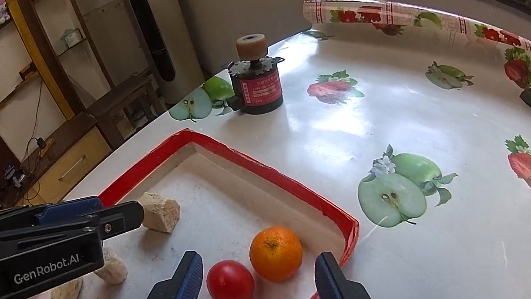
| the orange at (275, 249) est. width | 3.4 centimetres. |
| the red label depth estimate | 29.3 centimetres. |
